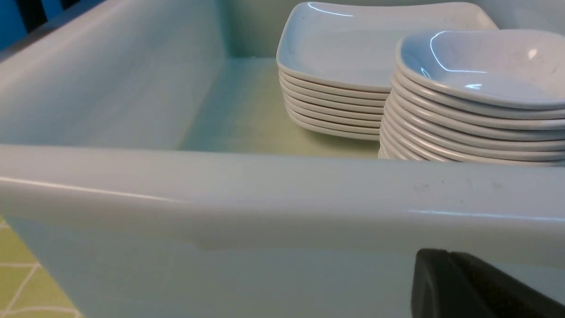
How far off is point 353,76 from point 131,122, in inches?
8.0 inches
Does the camera see point 218,100 at a greater distance than point 131,122? Answer yes or no.
Yes
Could you work out the distance between point 288,69 and point 547,67, in inches?
7.7 inches
What is the true 3D distance from point 316,114 to point 218,100, in inches?
6.5 inches
